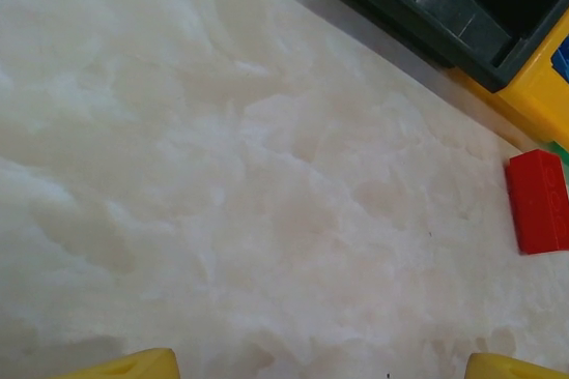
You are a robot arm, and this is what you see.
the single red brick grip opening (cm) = 3.8
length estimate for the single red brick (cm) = 6.3
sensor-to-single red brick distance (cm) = 24.7
